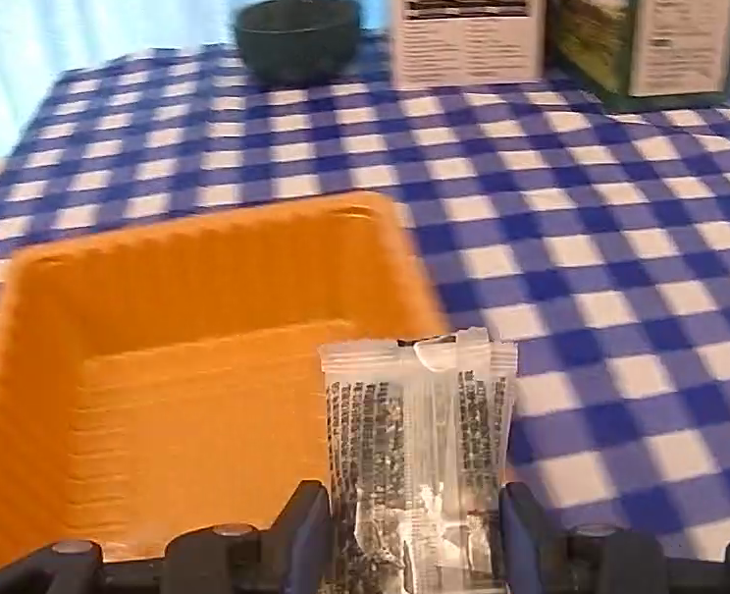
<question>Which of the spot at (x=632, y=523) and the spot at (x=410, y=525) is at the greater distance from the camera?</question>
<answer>The spot at (x=632, y=523).</answer>
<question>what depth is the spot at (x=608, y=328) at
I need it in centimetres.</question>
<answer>40.5 cm.</answer>
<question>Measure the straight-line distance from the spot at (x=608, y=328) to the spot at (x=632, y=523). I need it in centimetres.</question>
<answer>13.2 cm.</answer>
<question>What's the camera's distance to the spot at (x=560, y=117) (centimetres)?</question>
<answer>59.4 cm.</answer>
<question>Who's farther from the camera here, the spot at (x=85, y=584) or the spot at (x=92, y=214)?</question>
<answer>The spot at (x=92, y=214).</answer>
